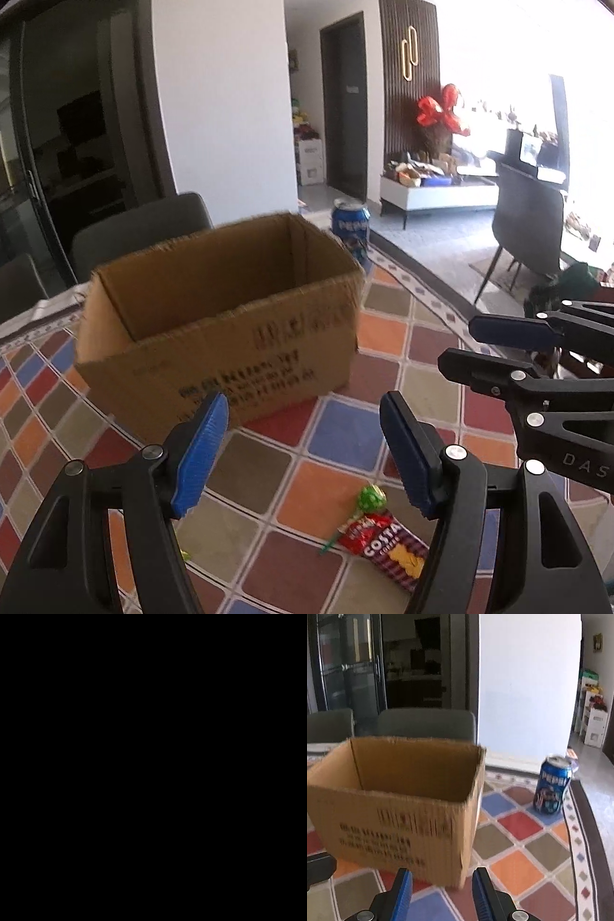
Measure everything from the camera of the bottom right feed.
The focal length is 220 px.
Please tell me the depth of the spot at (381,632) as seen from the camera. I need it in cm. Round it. It's 139 cm away.
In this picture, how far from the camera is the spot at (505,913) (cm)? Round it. Somewhere near 7 cm.
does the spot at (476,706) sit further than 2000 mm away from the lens No
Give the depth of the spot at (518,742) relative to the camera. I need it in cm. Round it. About 143 cm.
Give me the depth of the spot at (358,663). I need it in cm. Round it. About 155 cm from the camera.
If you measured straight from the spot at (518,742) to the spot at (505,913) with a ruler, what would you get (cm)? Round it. I'd say 142 cm.
